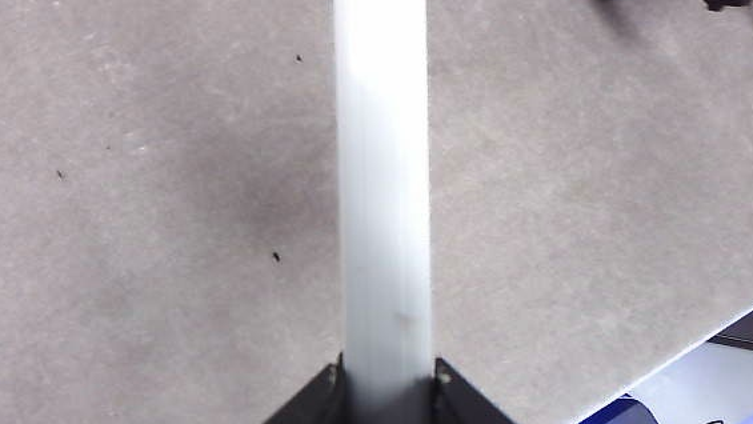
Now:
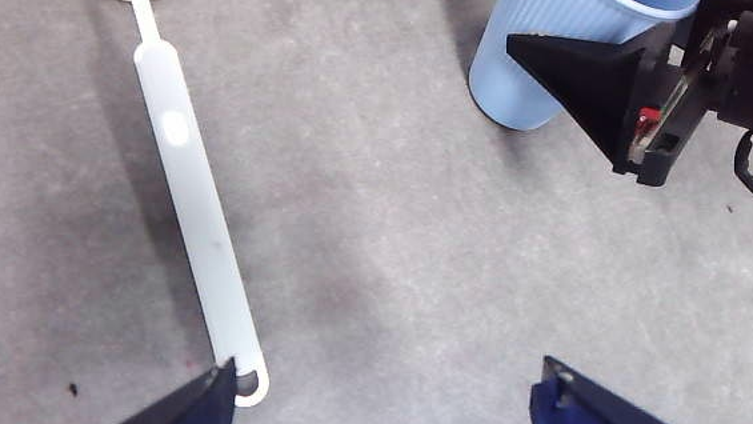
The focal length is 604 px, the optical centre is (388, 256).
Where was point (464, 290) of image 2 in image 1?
[563, 137]
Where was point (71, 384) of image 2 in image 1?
[274, 253]
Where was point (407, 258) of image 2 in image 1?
[508, 119]
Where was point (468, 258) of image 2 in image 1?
[563, 109]
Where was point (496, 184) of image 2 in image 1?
[580, 40]
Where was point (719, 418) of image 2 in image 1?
out of view
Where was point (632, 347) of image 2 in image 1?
[736, 159]
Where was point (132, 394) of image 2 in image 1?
[316, 254]
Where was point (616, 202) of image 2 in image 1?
[704, 30]
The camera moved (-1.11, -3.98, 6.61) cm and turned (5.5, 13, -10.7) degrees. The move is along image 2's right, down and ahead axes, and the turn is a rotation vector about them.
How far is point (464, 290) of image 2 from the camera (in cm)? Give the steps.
In image 1: (563, 137)
Lens distortion: small
With the camera's turn undone = (563, 137) rotated by (-5.5, -13, 10.7) degrees = (433, 220)
Parallax in y = 220 - 290 = -70 px
Pixels from centre = 220 - 256 = -36 px
Depth = (focal length · move down - pixels from centre · move ahead) / parallax = (604 · (-3.98) - (-36) · 6.61) / (-70) = (-2403.92 - (-237.96)) / (-70) = -2165.96 / (-70) = 30.9 cm
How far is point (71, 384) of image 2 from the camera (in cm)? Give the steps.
In image 1: (274, 253)
Lens distortion: small
With the camera's turn undone = (274, 253) rotated by (-5.5, -13, 10.7) degrees = (120, 277)
Parallax in y = 277 - 384 = -107 px
Pixels from centre = 277 - 256 = 21 px
Depth = (focal length · move down - pixels from centre · move ahead) / parallax = (604 · (-3.98) - 21 · 6.61) / (-107) = (-2403.92 - 138.81) / (-107) = -2542.73 / (-107) = 23.8 cm
